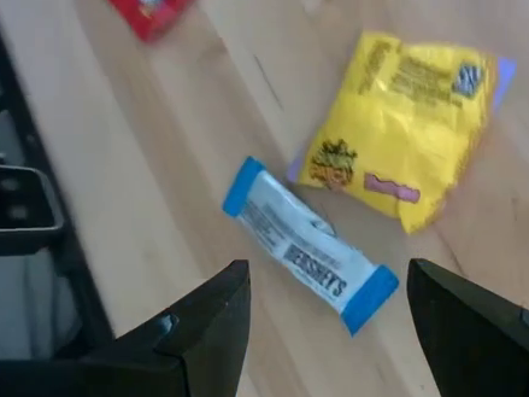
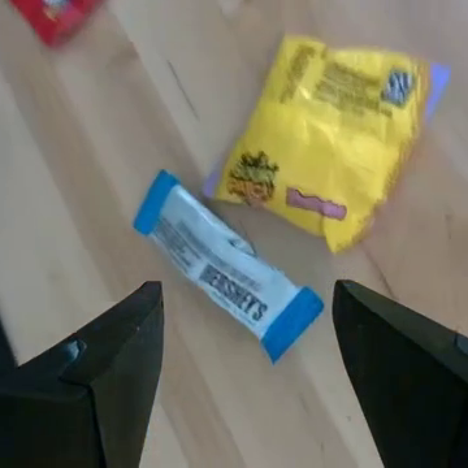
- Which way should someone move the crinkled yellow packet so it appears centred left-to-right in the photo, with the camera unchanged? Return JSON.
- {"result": "left"}
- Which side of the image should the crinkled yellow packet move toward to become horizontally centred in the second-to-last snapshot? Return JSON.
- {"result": "left"}
